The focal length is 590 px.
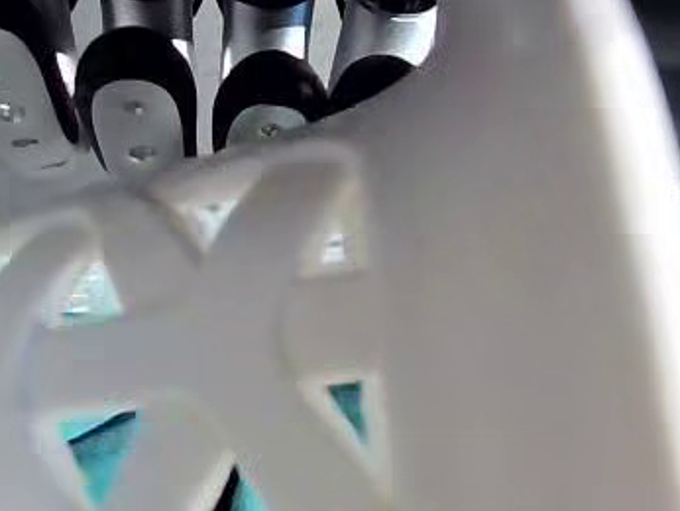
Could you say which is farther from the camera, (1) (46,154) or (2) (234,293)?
(1) (46,154)

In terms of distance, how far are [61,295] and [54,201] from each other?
0.01 m

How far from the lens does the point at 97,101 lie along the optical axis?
0.10m

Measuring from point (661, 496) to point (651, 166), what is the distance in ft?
0.08

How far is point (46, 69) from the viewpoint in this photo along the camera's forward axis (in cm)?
9.7

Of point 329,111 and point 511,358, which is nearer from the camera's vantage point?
point 511,358

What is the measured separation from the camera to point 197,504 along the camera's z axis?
5.3 cm

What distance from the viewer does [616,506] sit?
0.163ft

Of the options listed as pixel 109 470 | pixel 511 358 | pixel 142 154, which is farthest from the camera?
pixel 142 154

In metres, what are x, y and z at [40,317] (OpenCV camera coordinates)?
(-0.036, 0.008, 0.069)

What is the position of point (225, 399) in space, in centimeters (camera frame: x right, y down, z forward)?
(-1.1, 1.4, 5.8)

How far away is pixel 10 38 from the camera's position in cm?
8.5

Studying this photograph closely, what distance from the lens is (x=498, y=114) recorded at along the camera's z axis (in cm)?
5.1

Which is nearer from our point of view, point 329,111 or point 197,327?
point 197,327

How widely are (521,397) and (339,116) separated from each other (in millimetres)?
33

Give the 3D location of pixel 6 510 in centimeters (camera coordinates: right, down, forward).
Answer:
(-3.6, 2.7, 6.2)

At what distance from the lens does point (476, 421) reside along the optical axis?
0.05 meters

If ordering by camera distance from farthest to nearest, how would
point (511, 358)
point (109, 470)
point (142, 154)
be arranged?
point (142, 154) > point (109, 470) > point (511, 358)

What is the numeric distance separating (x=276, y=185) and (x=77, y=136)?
0.221 feet

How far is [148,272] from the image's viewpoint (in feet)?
0.22

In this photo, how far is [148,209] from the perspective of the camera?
6.7 centimetres
